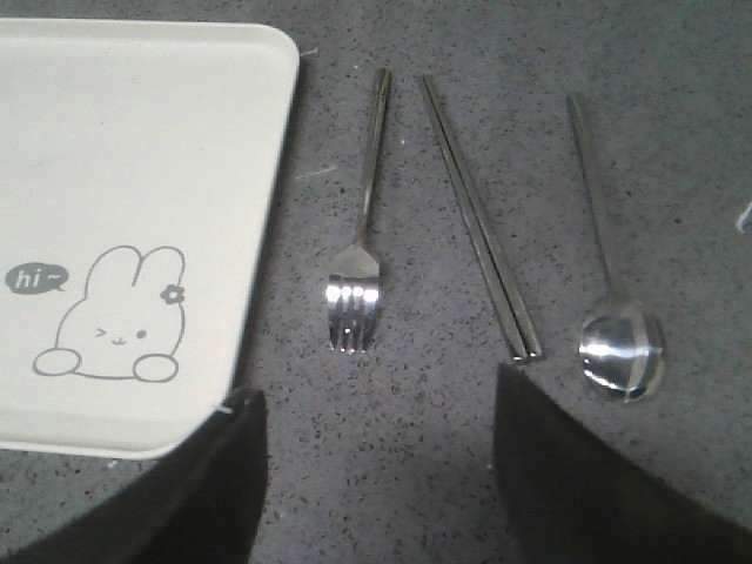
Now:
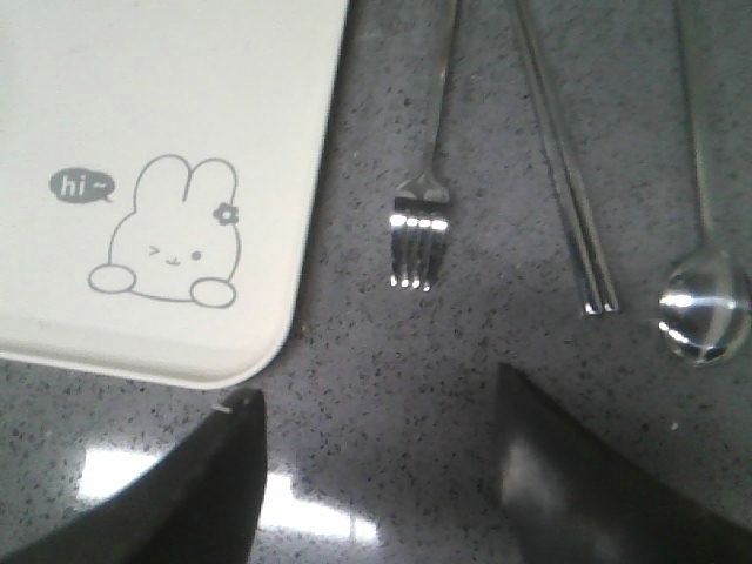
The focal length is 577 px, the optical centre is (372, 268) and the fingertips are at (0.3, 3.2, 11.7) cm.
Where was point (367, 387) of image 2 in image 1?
[307, 450]
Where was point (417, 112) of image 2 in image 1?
[352, 198]
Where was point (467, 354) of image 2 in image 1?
[404, 409]
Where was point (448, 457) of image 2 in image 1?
[390, 516]
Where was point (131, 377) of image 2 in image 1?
[67, 453]
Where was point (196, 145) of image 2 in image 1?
[148, 235]
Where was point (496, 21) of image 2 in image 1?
[418, 124]
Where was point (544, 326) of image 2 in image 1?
[476, 376]
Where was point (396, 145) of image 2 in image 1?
[333, 226]
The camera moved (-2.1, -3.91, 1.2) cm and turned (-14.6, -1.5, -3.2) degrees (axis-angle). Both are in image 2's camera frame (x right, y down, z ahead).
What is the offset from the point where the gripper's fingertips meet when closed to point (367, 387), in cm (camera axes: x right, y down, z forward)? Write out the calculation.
Match in image 1: (307, 450)
Lens distortion: small
With the camera's turn undone = (307, 450) rotated by (14.6, 1.5, 3.2) degrees = (319, 294)
Disparity in y = 294 - 387 = -93 px
Pixels from centre = 294 - 268 = 26 px
Depth = (focal length · move down - pixels from centre · move ahead) / disparity = (577 · (-3.91) - 26 · 1.2) / (-93) = (-2256.07 - 31.2) / (-93) = -2287.27 / (-93) = 24.6 cm
Right of the camera = (x - centre x) · depth / focal length = (367 - 372) · 24.6 / 577 = -0.2 cm
Down from the camera = (y - centre y) · depth / focal length = (387 - 268) · 24.6 / 577 = 5.1 cm
Offset = (right, down, depth) - fingertips = (-0.2, 5.1, 24.6) - (0.3, 3.2, 11.7) = (-0.5, 1.9, 12.9) cm
Between the fingers? no
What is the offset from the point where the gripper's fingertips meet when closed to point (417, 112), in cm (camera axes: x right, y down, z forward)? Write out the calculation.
Match in image 1: (352, 198)
Lens distortion: small
With the camera's turn undone = (352, 198) rotated by (14.6, 1.5, 3.2) degrees = (375, 40)
Disparity in y = 40 - 112 = -72 px
Pixels from centre = 40 - 268 = -228 px
Depth = (focal length · move down - pixels from centre · move ahead) / disparity = (577 · (-3.91) - (-228) · 1.2) / (-72) = (-2256.07 - (-273.6)) / (-72) = -1982.47 / (-72) = 27.5 cm
Right of the camera = (x - centre x) · depth / focal length = (417 - 372) · 27.5 / 577 = 2.1 cm
Down from the camera = (y - centre y) · depth / focal length = (112 - 268) · 27.5 / 577 = -7.4 cm
Offset = (right, down, depth) - fingertips = (2.1, -7.4, 27.5) - (0.3, 3.2, 11.7) = (1.8, -10.6, 15.8) cm
Between the fingers? no
